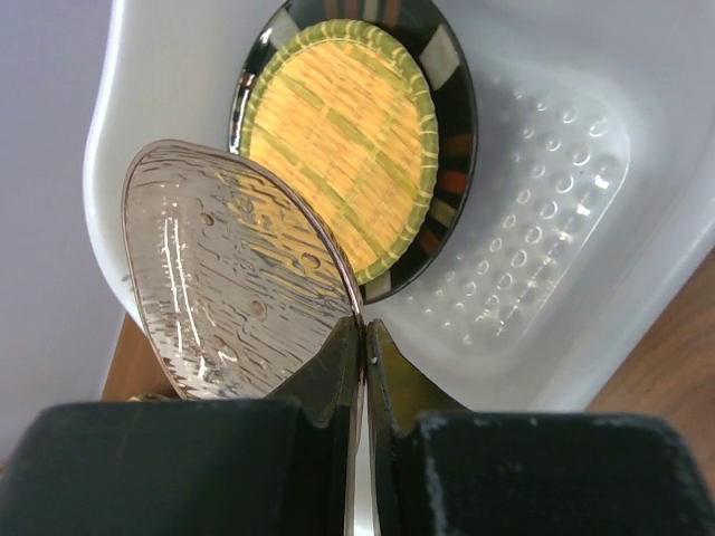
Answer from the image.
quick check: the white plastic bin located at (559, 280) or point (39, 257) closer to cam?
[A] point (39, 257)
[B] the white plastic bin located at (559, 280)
[B] the white plastic bin located at (559, 280)
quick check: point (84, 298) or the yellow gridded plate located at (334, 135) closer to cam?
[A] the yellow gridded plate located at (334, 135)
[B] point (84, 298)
[A] the yellow gridded plate located at (334, 135)
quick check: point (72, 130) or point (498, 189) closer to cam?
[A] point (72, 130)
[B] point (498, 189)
[B] point (498, 189)
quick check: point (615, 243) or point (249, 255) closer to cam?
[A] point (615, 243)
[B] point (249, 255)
[B] point (249, 255)
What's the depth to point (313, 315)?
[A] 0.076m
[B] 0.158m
[B] 0.158m
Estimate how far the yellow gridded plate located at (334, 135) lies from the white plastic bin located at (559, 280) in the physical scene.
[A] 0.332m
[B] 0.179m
[B] 0.179m
